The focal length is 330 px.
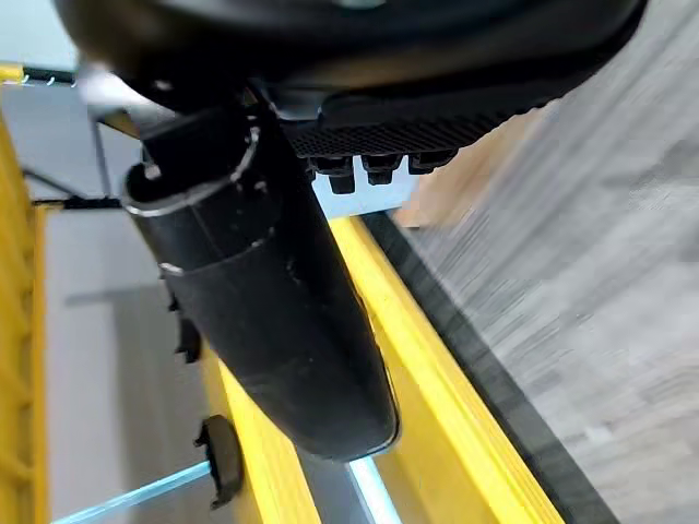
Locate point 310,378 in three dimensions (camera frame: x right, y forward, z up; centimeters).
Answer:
(-0.9, 8.1, -2.6)

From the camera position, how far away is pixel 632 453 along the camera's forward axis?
2.024 ft

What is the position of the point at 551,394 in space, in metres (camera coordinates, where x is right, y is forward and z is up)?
(0.448, 0.734, -0.272)

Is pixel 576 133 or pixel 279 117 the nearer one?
pixel 279 117

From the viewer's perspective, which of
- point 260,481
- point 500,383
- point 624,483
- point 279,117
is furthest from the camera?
point 500,383

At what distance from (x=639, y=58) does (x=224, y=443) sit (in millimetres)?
956

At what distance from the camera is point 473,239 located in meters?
0.842

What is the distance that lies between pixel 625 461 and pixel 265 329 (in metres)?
0.861

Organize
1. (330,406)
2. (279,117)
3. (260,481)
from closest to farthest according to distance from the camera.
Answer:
(279,117), (330,406), (260,481)

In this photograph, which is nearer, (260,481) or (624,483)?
(260,481)

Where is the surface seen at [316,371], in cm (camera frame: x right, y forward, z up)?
(-0.8, 8.0, -2.4)

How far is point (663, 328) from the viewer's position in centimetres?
55.9

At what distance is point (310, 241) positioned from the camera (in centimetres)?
6.7

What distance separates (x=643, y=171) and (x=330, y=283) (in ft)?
2.343

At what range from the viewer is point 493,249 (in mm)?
807

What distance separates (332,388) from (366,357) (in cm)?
1.2

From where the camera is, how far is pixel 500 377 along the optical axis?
32.35 inches

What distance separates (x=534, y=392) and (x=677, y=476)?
261mm

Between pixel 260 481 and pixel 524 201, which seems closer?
pixel 260 481

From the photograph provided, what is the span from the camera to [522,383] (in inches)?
30.74

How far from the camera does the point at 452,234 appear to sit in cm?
88.8

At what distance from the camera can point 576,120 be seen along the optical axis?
2.066 ft

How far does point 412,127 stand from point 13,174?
0.975 metres
